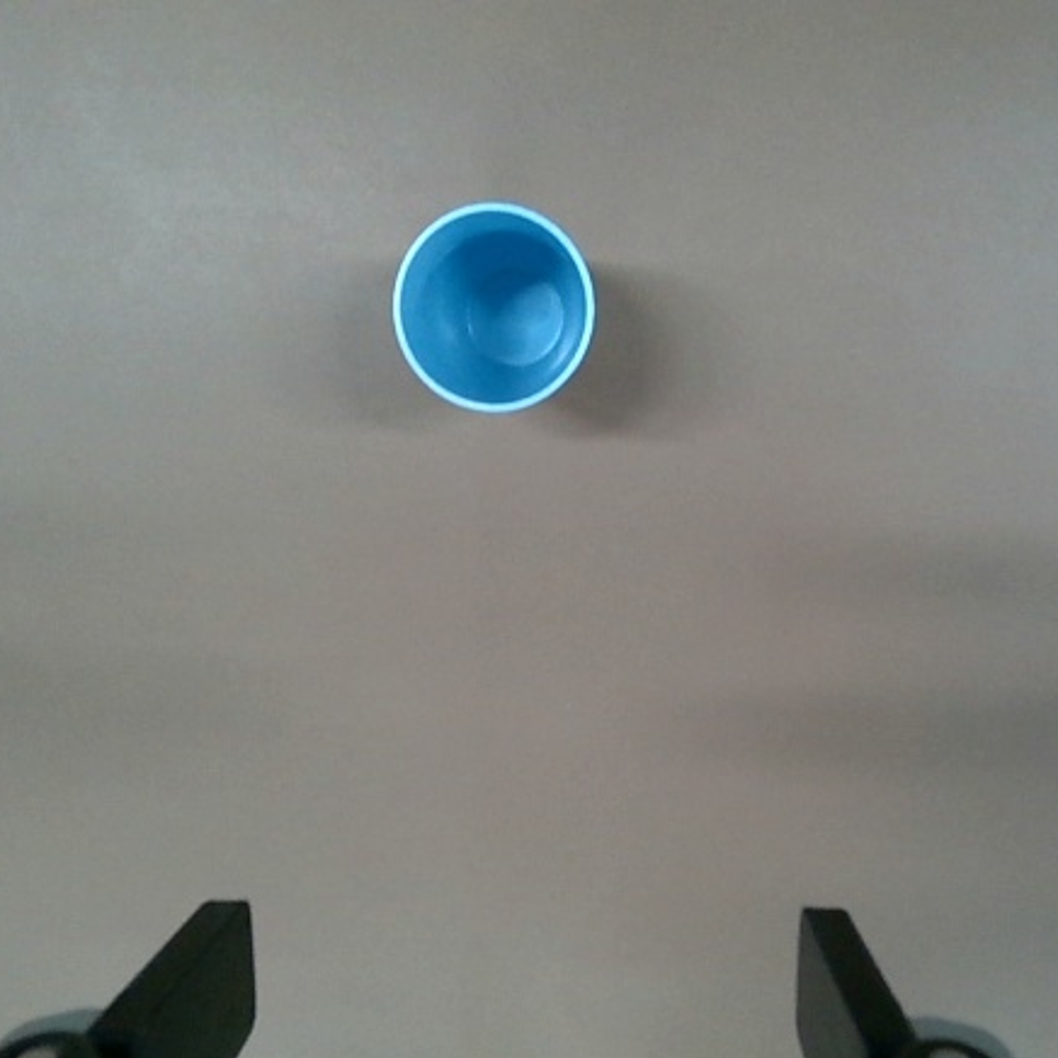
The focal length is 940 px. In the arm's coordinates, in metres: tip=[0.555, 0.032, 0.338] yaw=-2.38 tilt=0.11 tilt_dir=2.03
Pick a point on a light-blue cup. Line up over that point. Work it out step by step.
Light-blue cup: at (496, 292)
Going straight down, the gripper lands at: (590, 555)
Offset right in the picture ≈ -0.044 m
Offset up in the picture ≈ 0.133 m
Picture right, in the arm's axes = (cos(yaw), sin(yaw)) = (cos(-2.38), sin(-2.38)) = (-0.724, -0.690)
Picture up, in the arm's axes = (-sin(yaw), cos(yaw)) = (0.690, -0.724)
Move = offset right × picture right + offset up × picture up = -0.044 × (-0.724, -0.690) + 0.133 × (0.690, -0.724) = (0.124, -0.066) m
Target = tip + move = (0.555, 0.032) + (0.124, -0.066) = (0.679, -0.034) m
Length of the move = √(0.124² + (-0.066)²) = 0.140 m
Lined up before the move (within 0.02 m)? 0.140 ≥ 0.02, so no
